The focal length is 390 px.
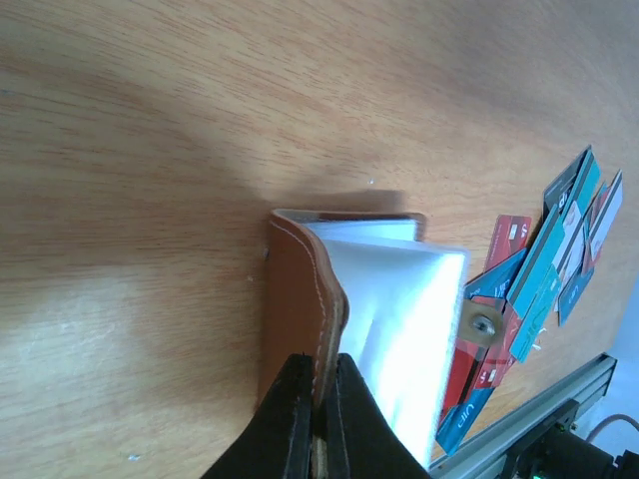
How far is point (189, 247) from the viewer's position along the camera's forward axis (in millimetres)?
125

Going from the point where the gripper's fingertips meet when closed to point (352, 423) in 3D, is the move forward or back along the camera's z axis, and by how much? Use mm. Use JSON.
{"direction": "back", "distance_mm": 33}

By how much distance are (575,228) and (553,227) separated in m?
0.063

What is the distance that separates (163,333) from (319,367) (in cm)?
6.9

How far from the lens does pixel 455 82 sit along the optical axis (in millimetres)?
189

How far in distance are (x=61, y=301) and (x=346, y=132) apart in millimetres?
112

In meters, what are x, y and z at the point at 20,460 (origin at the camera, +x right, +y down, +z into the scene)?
(-0.084, 0.064, 0.110)

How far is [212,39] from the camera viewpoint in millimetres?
113

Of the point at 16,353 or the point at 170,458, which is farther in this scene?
the point at 170,458

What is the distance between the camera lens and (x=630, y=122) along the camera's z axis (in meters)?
0.376

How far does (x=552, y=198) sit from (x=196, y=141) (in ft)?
0.949

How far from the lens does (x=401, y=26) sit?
158 millimetres

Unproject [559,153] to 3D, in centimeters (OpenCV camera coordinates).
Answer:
(18.3, -6.3, 29.1)

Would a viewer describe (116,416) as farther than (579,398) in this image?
No

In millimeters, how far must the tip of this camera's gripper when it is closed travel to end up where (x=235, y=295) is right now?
57

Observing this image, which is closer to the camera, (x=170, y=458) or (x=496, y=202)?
(x=170, y=458)

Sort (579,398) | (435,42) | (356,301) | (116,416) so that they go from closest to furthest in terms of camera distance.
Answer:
(116,416) → (356,301) → (435,42) → (579,398)

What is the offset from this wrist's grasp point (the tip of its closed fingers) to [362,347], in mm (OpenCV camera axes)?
(18, 11, 61)

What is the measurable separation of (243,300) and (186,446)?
0.059m

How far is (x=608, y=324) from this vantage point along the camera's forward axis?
567mm

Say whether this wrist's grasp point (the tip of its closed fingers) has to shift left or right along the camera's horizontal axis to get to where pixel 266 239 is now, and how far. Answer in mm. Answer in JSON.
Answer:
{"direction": "left", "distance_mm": 19}

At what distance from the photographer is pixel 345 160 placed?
15.8cm

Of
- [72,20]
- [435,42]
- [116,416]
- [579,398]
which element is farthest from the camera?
[579,398]

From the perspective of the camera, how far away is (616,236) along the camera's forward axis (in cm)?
45.6

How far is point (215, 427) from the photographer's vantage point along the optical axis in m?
0.152

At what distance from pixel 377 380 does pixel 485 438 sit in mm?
283

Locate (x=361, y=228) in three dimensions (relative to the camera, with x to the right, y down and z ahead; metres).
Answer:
(0.019, -0.004, 0.167)
